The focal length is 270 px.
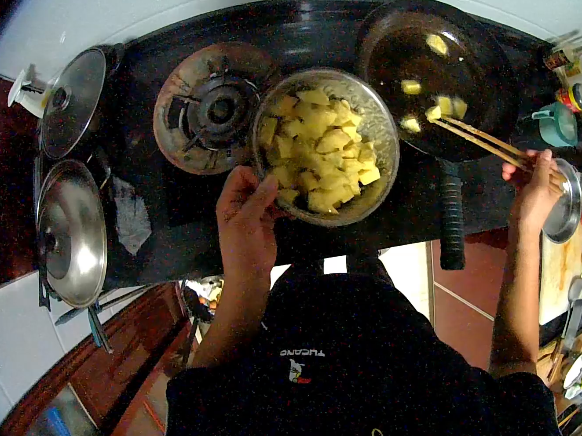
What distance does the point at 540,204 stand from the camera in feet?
0.727

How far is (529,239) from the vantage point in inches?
9.24

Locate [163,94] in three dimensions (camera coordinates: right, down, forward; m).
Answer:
(-0.263, -0.236, 0.447)

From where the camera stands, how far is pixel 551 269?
20.44 inches

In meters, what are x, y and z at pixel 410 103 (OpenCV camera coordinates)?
(0.201, -0.211, 0.418)

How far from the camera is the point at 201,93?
483 millimetres

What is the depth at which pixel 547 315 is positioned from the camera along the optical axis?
0.527 meters

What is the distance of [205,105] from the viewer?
1.588 ft

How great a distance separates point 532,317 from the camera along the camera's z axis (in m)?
0.230

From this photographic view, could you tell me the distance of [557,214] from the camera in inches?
20.71

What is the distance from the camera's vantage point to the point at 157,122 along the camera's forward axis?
45.3 cm
